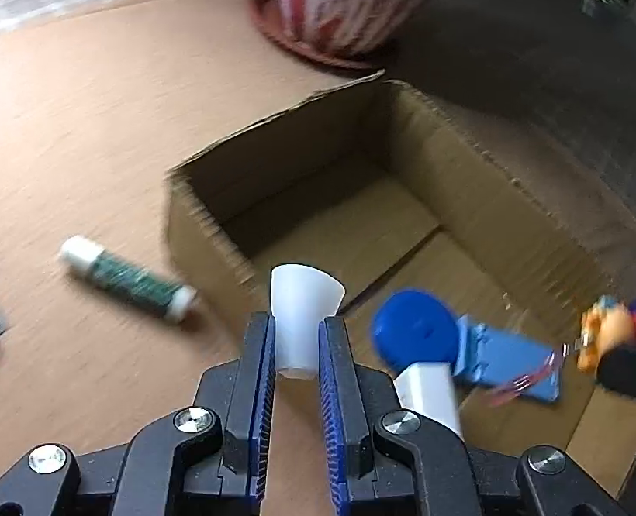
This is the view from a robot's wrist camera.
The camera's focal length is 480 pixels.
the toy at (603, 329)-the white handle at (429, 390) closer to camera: the toy
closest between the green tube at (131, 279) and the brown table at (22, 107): the green tube
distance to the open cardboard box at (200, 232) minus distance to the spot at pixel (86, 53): -4 inches
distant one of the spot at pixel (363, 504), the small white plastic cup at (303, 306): the small white plastic cup at (303, 306)
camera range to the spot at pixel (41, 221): 9 inches
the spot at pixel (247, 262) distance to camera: 10 inches
